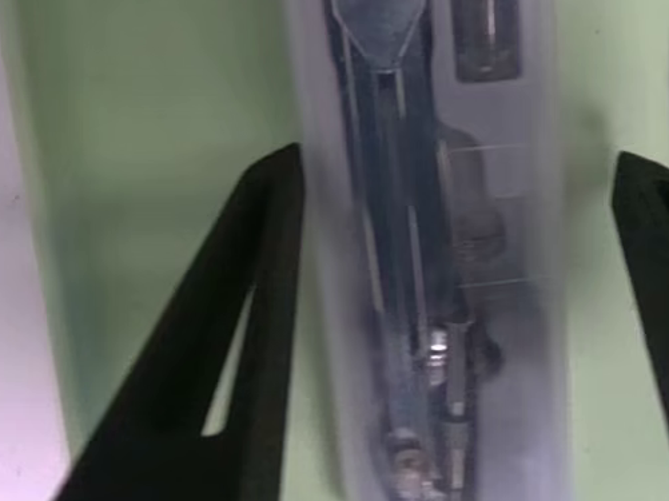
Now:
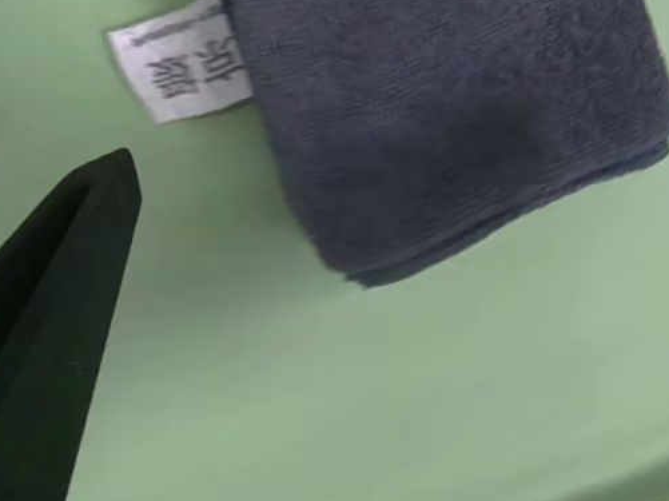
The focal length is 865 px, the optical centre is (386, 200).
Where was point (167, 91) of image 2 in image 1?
out of view
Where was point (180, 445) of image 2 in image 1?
out of view
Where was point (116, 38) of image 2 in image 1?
out of view
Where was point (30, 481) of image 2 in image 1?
on the gripper
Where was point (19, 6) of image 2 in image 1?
out of view
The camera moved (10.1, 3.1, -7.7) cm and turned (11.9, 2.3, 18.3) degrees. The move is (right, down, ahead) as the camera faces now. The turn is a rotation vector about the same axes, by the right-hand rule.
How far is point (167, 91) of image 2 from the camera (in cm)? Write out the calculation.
Same point in image 1: out of view, so can't triangulate
Depth ≈ 20.8 cm
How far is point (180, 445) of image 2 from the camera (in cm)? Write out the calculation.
Same point in image 1: out of view, so can't triangulate
Depth ≈ 22.0 cm
